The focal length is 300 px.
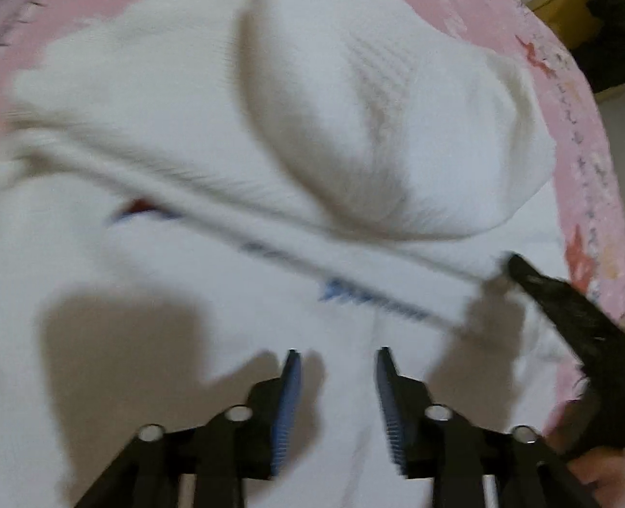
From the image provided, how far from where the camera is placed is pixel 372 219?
0.159 m

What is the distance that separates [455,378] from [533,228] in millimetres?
191

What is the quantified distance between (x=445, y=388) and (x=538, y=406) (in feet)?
0.599

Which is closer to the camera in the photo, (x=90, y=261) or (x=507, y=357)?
(x=90, y=261)

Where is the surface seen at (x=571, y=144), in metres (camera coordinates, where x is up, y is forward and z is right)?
(0.251, 0.413, 0.530)

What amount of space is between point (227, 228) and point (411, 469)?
12.7 centimetres

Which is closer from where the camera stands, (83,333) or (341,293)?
(83,333)

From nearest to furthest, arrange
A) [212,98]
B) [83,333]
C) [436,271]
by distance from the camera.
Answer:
1. [83,333]
2. [212,98]
3. [436,271]

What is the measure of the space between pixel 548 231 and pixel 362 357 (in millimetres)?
284

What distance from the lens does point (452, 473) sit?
0.158 ft

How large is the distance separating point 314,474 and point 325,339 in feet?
0.271

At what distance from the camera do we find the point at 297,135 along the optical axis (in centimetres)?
14.7

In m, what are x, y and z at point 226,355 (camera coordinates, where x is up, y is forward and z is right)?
(-0.048, 0.133, -0.042)

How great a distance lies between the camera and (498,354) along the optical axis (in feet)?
0.667

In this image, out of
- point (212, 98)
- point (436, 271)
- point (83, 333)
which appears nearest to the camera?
point (83, 333)

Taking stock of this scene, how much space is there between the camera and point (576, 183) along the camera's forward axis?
14.81 inches

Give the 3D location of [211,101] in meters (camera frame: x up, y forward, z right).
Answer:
(0.089, 0.148, -0.059)

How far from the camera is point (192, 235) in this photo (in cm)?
13.5

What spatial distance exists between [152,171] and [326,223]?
9.7 centimetres

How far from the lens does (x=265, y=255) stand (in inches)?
5.78

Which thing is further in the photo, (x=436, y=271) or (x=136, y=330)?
(x=436, y=271)

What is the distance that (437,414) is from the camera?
7.1cm

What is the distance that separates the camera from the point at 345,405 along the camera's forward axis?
0.493 ft
